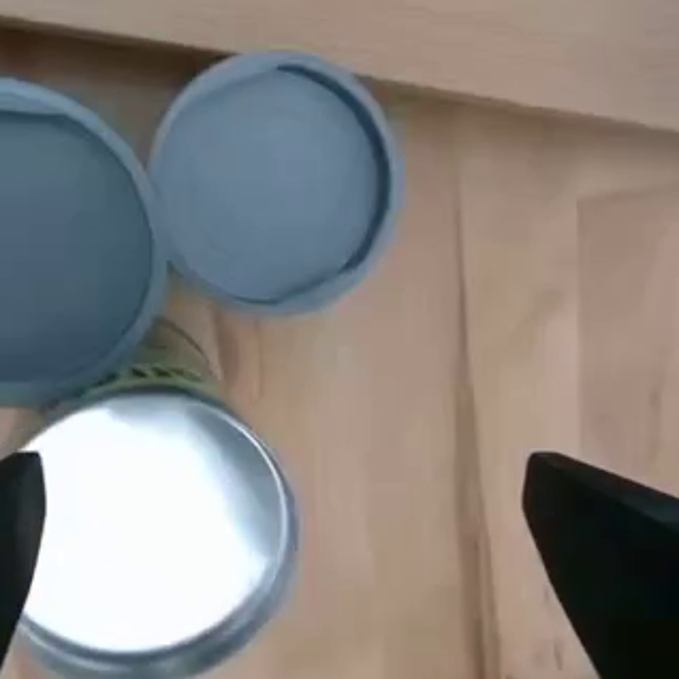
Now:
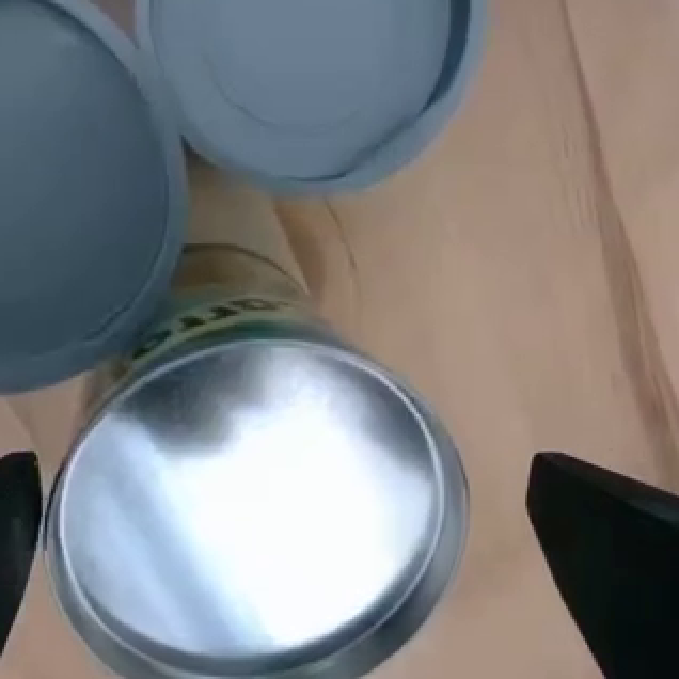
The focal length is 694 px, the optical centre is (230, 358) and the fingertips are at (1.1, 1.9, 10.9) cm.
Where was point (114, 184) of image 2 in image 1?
[110, 271]
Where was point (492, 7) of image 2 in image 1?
[405, 208]
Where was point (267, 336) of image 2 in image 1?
[189, 397]
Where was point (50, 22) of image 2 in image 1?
[91, 147]
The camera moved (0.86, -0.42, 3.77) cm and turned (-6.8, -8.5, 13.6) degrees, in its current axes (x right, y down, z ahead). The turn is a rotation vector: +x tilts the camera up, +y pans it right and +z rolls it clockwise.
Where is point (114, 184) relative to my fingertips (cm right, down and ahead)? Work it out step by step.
In image 1: (110, 271)
Lens distortion: small
Corrected for the turn = (110, 271) rotated by (6.8, 8.5, -13.6) degrees = (185, 207)
Shift in x = 185 − 114 = 71 px
Pixels from centre = 185 − 230 = -45 px
Depth = (focal length × move right − pixels from centre × move ahead) / shift = (694 × 0.86 − (-45) × 3.77) / 71 = (596.84 − (-169.65)) / 71 = 766.49 / 71 = 10.8 cm
Right of the camera = (x − centre x) × depth / focal length = (114 − 230) × 10.8 / 694 = -1.8 cm
Down from the camera = (y − centre y) × depth / focal length = (184 − 358) × 10.8 / 694 = -2.7 cm
Offset = (right, down, depth) − fingertips = (-1.8, -2.7, 10.8) − (1.1, 1.9, 10.9) = (-2.9, -4.6, -0.1) cm
If I closed now, would that point be between the fingertips? no
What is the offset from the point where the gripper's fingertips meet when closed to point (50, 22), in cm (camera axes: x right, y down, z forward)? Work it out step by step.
In image 1: (91, 147)
Lens distortion: small
Corrected for the turn = (91, 147) rotated by (6.8, 8.5, -13.6) degrees = (135, 88)
Shift in x = 135 − 50 = 85 px
Pixels from centre = 135 − 230 = -95 px
Depth = (focal length × move right − pixels from centre × move ahead) / shift = (694 × 0.86 − (-95) × 3.77) / 85 = (596.84 − (-358.15)) / 85 = 954.99 / 85 = 11.2 cm
Right of the camera = (x − centre x) × depth / focal length = (50 − 230) × 11.2 / 694 = -2.9 cm
Down from the camera = (y − centre y) × depth / focal length = (22 − 358) × 11.2 / 694 = -5.4 cm
Offset = (right, down, depth) − fingertips = (-2.9, -5.4, 11.2) − (1.1, 1.9, 10.9) = (-4.0, -7.3, 0.3) cm
If I closed now, would that point be between the fingertips? no
